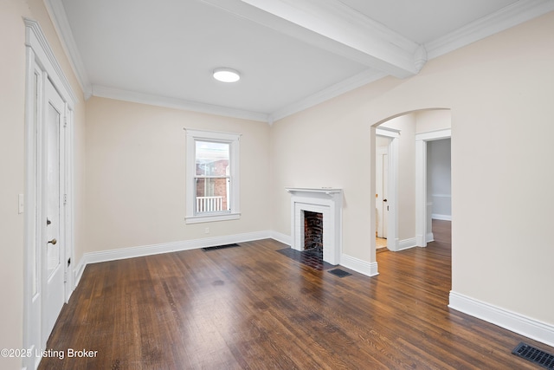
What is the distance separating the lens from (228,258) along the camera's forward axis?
4.55 meters

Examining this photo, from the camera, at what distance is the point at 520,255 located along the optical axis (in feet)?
7.61

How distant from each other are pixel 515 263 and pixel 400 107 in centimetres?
206

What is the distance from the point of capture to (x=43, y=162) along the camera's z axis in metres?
2.13

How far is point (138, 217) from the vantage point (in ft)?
15.3

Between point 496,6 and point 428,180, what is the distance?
406 cm

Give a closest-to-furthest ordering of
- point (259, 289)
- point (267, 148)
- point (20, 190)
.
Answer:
point (20, 190) → point (259, 289) → point (267, 148)

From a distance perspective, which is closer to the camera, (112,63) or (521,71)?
(521,71)

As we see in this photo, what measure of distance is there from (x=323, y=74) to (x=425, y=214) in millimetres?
3595

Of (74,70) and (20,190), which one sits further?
(74,70)

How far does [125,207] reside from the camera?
14.9ft

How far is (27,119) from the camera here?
1.73 m

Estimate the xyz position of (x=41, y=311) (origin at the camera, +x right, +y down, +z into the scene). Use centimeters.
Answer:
(-187, 100, 201)

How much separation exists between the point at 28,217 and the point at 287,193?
171 inches

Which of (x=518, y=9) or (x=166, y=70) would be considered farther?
(x=166, y=70)

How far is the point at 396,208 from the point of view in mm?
4930

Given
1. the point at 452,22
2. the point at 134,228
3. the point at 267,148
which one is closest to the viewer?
the point at 452,22

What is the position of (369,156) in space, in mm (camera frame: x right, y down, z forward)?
(1345, -417, 3703)

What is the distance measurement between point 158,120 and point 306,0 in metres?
3.64

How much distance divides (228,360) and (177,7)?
10.0 ft

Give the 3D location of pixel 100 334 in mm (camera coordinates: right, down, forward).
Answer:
(-1605, 1364, 2312)

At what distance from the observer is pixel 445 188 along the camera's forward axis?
9.69 metres

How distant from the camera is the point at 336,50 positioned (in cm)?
260
